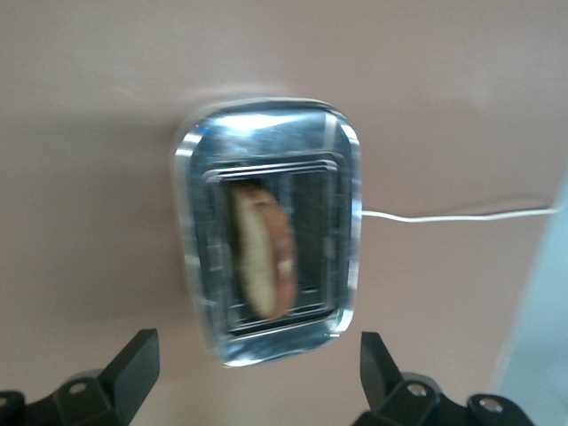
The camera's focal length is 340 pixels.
What distance is there between the bread at pixel (261, 258) and the toaster at pixel (348, 187)? Answer in millimeters. Roughly is fine.
roughly 101 mm

What's the actual width across the toaster at pixel (348, 187)? Answer in millimeters. Roughly is fine.
roughly 162 mm

how far away is the bread at pixel (261, 258) from the camera in this shot
Answer in millimeters. Roughly is fine.
roughly 266 mm

